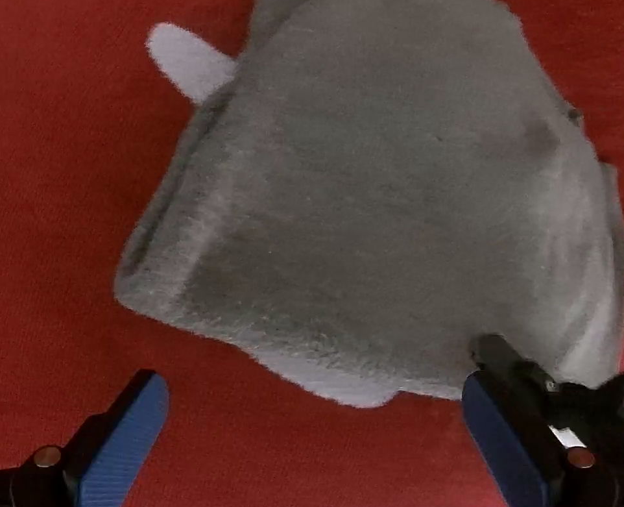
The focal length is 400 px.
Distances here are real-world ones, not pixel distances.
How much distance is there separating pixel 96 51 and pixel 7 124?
0.04 metres

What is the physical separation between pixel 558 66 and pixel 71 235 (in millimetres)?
353

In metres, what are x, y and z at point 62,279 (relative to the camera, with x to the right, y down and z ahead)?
(-0.073, 0.007, 0.101)

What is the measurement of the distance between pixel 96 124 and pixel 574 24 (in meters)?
0.32

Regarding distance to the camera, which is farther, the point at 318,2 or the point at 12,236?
the point at 318,2

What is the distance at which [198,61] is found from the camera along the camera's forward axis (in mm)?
126

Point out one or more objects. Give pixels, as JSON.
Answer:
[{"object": "grey fleece garment", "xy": [375, 183]}]

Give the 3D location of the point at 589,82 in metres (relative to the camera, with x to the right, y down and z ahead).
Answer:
(0.237, -0.148, 0.258)

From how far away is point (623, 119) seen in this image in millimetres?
268

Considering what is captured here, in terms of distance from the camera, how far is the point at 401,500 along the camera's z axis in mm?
205

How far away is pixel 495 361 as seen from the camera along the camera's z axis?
0.546 ft

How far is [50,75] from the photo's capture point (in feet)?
0.32

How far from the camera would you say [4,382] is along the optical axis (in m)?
0.09

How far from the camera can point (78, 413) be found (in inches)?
3.99

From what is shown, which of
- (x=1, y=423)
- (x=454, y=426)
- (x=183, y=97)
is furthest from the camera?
(x=454, y=426)

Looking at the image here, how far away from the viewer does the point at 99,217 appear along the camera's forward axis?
0.11m

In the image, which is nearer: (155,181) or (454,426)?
(155,181)

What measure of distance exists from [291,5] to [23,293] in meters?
0.15
